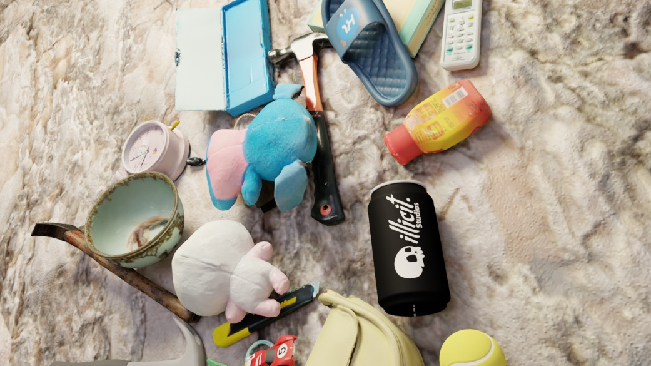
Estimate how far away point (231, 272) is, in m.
0.739
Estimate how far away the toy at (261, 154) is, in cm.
83.0
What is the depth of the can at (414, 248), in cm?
67.9
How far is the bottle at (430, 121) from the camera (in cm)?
74.8
